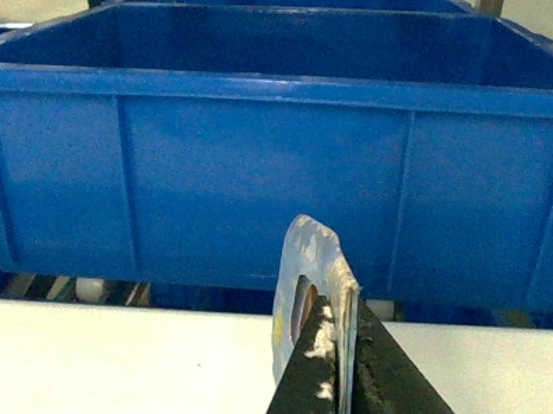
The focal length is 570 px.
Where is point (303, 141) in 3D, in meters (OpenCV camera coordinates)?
(0.018, -0.043, 0.365)

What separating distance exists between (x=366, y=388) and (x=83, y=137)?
0.345 m

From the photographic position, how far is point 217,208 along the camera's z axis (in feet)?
1.308

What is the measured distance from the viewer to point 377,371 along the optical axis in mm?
77

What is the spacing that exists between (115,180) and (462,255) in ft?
0.818

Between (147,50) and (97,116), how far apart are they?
0.356 meters

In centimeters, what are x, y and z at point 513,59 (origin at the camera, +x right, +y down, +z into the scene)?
(23.2, -14.5, 54.2)

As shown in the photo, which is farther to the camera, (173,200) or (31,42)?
(31,42)

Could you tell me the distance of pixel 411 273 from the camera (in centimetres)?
40.7

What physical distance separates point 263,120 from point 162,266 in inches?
5.67

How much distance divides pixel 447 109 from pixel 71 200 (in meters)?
0.266

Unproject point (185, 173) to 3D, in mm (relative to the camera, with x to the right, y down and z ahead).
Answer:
(-62, -23, 388)

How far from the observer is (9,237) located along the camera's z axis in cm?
42.7

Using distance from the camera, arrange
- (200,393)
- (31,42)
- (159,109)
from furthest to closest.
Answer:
(31,42)
(159,109)
(200,393)

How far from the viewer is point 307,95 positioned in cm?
34.1

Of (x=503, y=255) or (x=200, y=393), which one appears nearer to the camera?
(x=200, y=393)

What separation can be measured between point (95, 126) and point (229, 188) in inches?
3.89

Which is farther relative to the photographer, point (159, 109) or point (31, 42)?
point (31, 42)

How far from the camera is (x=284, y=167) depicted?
37.6 centimetres

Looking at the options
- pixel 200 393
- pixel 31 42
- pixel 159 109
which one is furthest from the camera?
pixel 31 42

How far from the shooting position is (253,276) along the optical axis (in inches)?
16.71

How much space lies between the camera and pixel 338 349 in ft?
0.270

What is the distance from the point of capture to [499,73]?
1.901 feet
